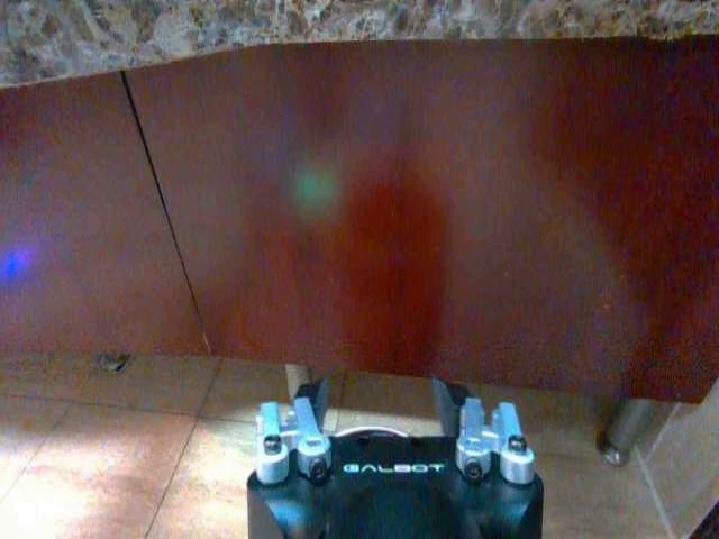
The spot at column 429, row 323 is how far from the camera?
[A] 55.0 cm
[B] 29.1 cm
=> A
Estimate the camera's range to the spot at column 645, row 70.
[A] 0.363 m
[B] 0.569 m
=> A
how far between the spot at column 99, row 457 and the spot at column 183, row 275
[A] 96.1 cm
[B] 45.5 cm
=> B
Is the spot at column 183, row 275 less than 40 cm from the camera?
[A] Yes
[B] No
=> B
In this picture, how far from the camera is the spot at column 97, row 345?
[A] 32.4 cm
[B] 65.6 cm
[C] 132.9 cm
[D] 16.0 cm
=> B
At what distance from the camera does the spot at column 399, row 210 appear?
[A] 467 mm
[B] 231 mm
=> A
